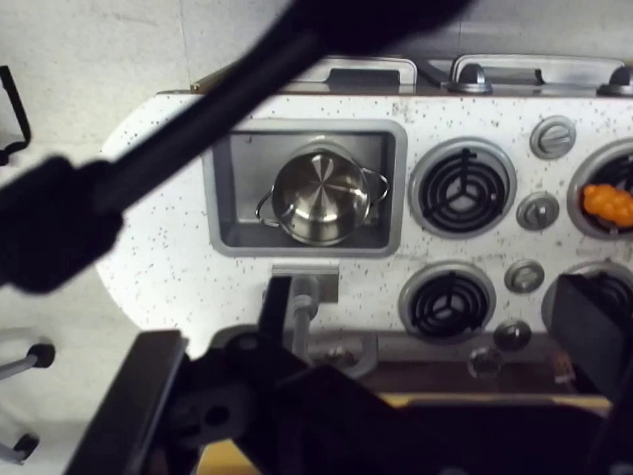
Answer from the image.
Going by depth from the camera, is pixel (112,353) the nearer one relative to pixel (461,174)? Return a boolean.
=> false
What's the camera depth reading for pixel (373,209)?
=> In this image, the depth of pixel (373,209) is roughly 64.8 centimeters.
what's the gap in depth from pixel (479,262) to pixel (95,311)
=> The front-to-back separation from pixel (479,262) back to pixel (95,311) is 86.6 centimeters.
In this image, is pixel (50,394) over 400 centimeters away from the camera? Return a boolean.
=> false
